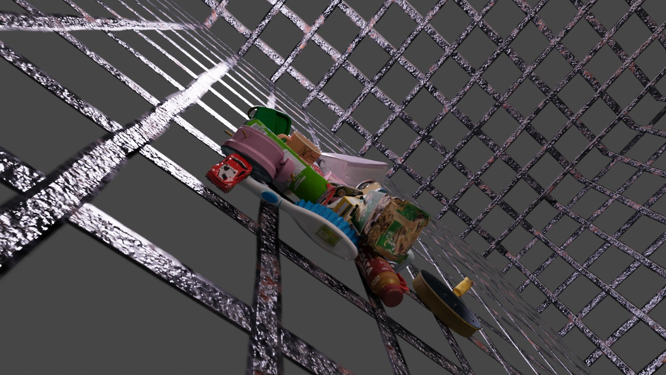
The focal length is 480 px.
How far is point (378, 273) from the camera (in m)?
0.91
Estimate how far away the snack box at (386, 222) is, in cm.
97.5
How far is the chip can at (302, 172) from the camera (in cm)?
101.2
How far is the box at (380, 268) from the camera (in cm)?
106.7
